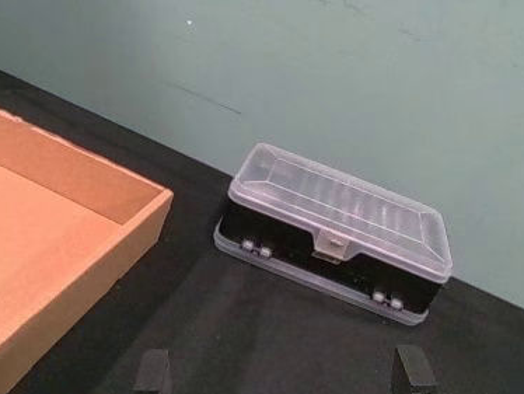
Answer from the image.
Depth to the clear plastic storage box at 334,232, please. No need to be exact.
~36 cm
